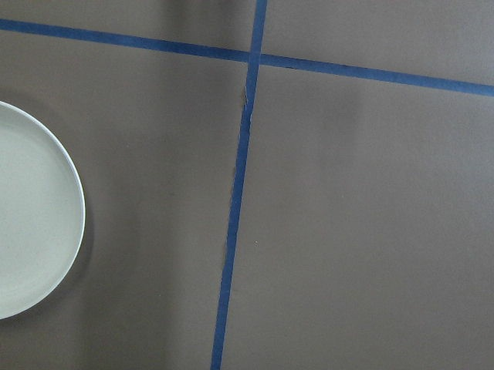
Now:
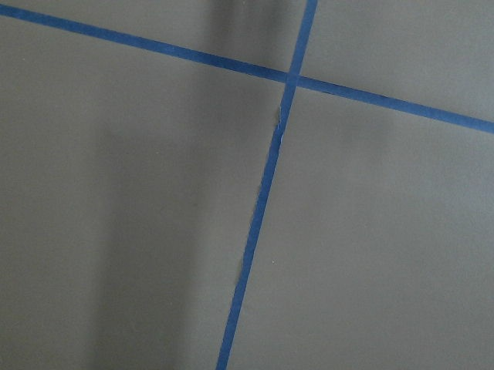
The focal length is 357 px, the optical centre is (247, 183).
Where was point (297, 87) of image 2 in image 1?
[260, 65]
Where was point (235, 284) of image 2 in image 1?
[222, 268]
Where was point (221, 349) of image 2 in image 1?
[215, 334]
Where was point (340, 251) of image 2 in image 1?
[320, 223]
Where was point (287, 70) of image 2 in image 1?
[248, 49]
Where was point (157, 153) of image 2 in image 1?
[128, 146]
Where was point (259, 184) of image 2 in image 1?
[234, 166]
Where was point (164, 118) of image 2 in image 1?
[131, 110]
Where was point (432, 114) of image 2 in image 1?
[395, 78]
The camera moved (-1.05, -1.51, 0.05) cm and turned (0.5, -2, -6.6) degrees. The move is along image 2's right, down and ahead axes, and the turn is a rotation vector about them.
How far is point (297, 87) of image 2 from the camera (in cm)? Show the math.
Same point in image 1: (260, 65)
Lens distortion: small
With the camera's turn undone = (260, 65) rotated by (-0.5, 2, 6.6) degrees = (286, 71)
Parallax in y = 71 - 87 = -16 px
Pixels from centre = 71 - 183 = -112 px
Depth = (focal length · move down - pixels from centre · move ahead) / parallax = (357 · (-1.51) - (-112) · 0.05) / (-16) = (-539.07 - (-5.6)) / (-16) = -533.47 / (-16) = 33.3 cm
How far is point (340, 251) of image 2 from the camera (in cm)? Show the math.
Same point in image 1: (320, 223)
Lens distortion: small
With the camera's turn undone = (320, 223) rotated by (-0.5, 2, 6.6) degrees = (328, 235)
Parallax in y = 235 - 251 = -16 px
Pixels from centre = 235 - 183 = 52 px
Depth = (focal length · move down - pixels from centre · move ahead) / parallax = (357 · (-1.51) - 52 · 0.05) / (-16) = (-539.07 - 2.6) / (-16) = -541.67 / (-16) = 33.9 cm
